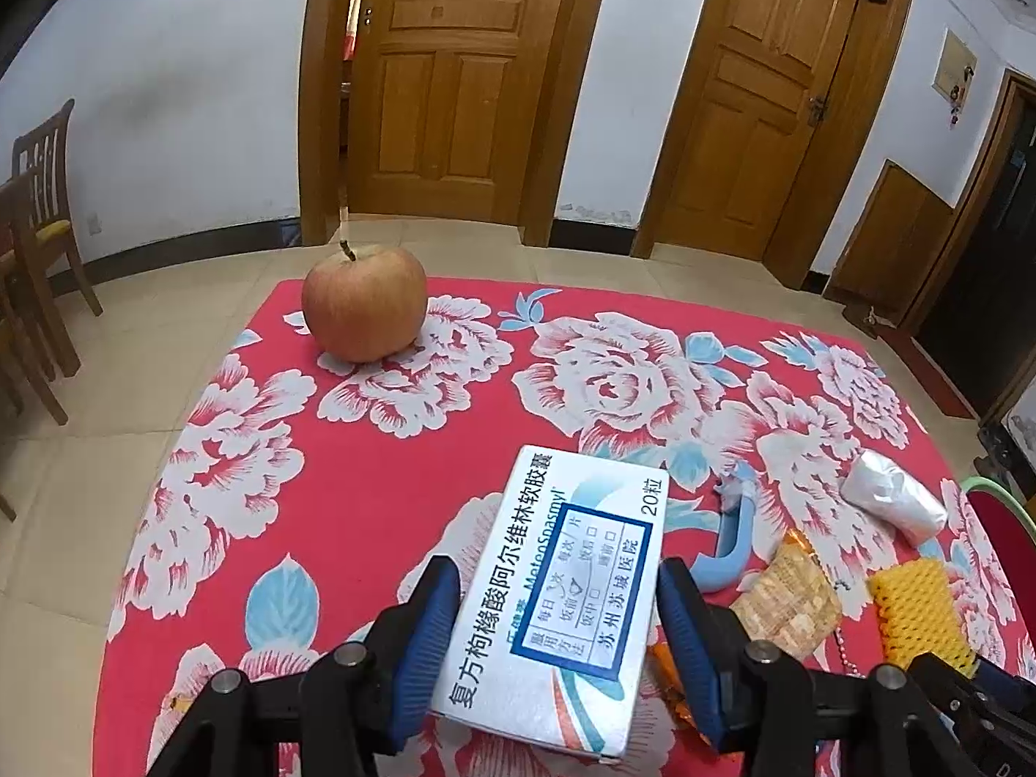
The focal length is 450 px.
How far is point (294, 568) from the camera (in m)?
0.149
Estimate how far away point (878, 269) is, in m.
1.907
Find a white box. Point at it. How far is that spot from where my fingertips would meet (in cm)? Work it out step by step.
Where the fingertips would meet: at (561, 568), depth ≈ 13.1 cm
White box: at (545, 655), depth ≈ 10.0 cm
Ahead = object depth - fingertip depth = 10.0 - 13.1 = -3.1 cm
Right of the fingertips ≈ -0.4 cm
Down from the fingertips ≈ 1.4 cm
Distance = √(ahead² + right² + down²) = √((-3.1)² + (-0.4)² + 1.4²) = 3.4 cm
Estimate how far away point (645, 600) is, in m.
0.110
